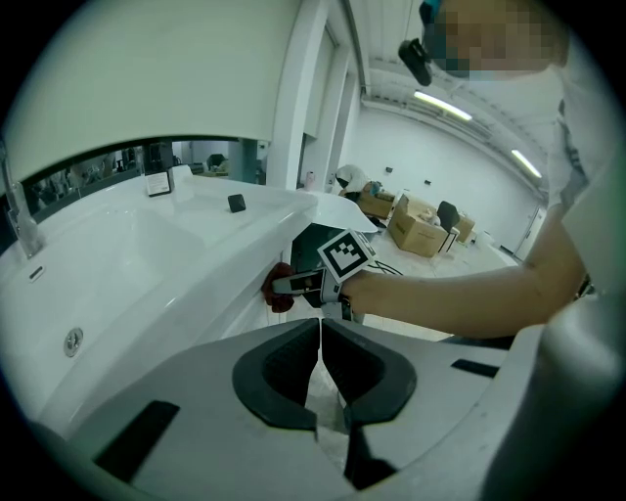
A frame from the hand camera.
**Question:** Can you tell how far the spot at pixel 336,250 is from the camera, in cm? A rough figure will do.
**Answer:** About 22 centimeters

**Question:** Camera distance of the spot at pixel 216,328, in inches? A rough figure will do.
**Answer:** About 6 inches

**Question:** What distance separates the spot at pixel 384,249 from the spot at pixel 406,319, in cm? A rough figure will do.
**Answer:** About 183 centimeters

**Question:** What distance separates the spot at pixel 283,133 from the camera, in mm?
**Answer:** About 934 millimeters

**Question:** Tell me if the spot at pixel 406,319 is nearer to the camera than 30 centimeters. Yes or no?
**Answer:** Yes

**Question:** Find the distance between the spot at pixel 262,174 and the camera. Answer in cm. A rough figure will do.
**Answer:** About 142 centimeters

